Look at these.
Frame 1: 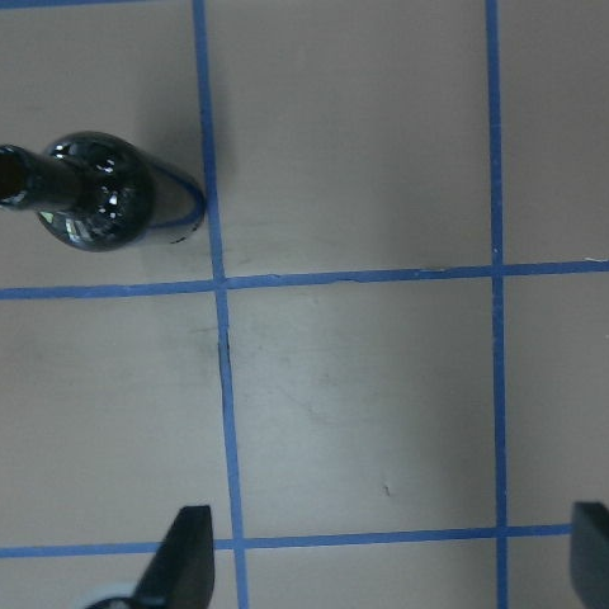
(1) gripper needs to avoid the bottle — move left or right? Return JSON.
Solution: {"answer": "right"}
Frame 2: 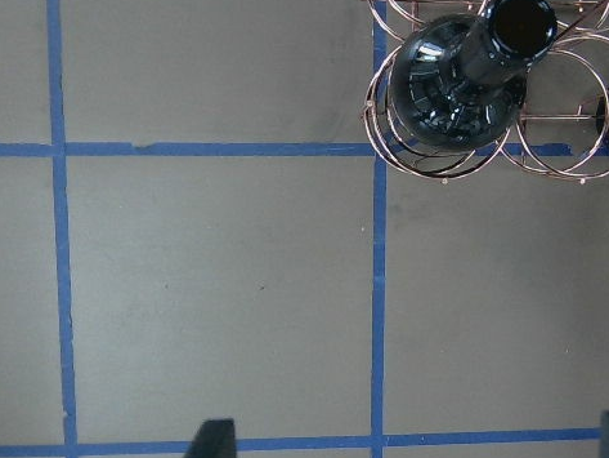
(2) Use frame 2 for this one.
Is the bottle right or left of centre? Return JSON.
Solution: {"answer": "right"}
